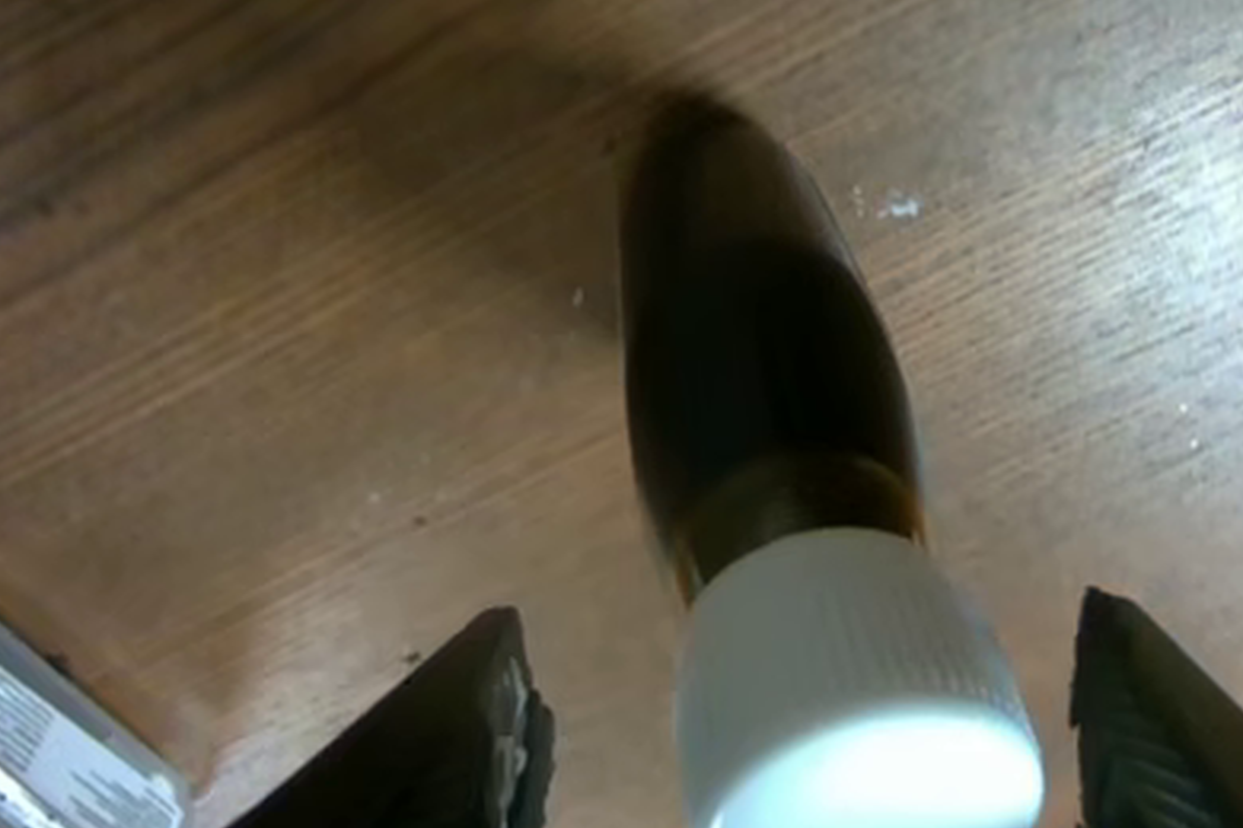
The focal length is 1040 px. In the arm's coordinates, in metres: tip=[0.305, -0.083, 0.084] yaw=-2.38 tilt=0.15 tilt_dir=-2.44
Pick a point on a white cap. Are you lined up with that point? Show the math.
White cap: at (858, 753)
Spot straight below the gripper: (759, 665)
Error right in the picture ≈ 0.005 m
Error up in the picture ≈ 0.008 m (measured in the arm's xy plane; from this camera angle, the point appears below the landing spot)
Picture right, in the arm's axes = (cos(yaw), sin(yaw)) = (cos(-2.38), sin(-2.38)) = (-0.724, -0.690)
Picture up, in the arm's axes = (-sin(yaw), cos(yaw)) = (0.690, -0.724)
Move = error right × picture right + error up × picture up = 0.005 × (-0.724, -0.690) + 0.008 × (0.690, -0.724) = (0.002, -0.009) m
New position = tip + move = (0.305, -0.083) + (0.002, -0.009) = (0.307, -0.092) m
Distance to move = √(0.002² + (-0.009)²) = 0.009 m
Lined up (within 0.02 m)? 0.009 < 0.02, so yes
